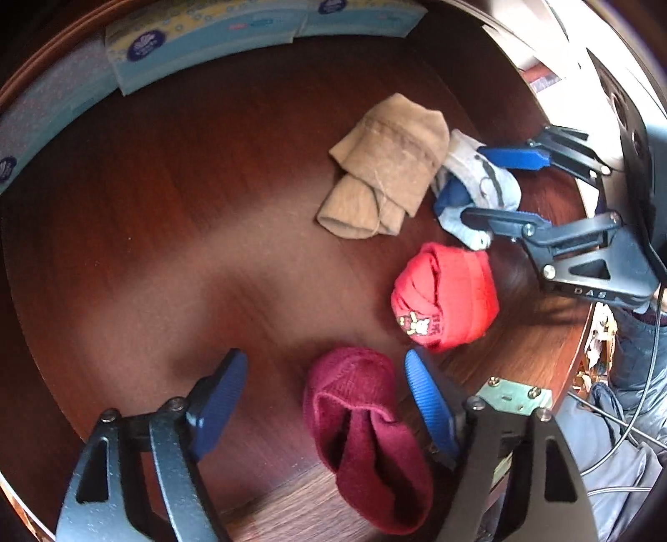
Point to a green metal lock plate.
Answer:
(517,396)

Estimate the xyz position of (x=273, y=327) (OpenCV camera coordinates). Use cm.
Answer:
(-3.0, 2.4, 13.9)

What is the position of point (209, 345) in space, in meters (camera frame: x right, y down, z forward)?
(-0.065, 0.034, 0.128)

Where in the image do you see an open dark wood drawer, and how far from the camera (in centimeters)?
(187, 209), 12.2 centimeters

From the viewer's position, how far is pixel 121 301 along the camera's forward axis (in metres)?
0.111

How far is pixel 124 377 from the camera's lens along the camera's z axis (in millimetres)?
110

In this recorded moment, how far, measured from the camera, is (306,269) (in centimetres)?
14.4

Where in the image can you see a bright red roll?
(447, 296)

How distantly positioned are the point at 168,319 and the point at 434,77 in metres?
0.297

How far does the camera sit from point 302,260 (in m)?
0.143

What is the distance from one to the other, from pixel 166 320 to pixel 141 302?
18mm

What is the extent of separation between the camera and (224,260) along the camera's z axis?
130mm

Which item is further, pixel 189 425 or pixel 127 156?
pixel 127 156

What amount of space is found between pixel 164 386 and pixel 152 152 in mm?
140

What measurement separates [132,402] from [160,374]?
0.107 feet

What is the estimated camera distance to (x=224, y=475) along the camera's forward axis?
5.04 inches

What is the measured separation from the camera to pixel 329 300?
0.149 m

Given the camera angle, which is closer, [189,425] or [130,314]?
[189,425]

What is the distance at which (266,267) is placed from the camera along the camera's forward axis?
13.7 cm
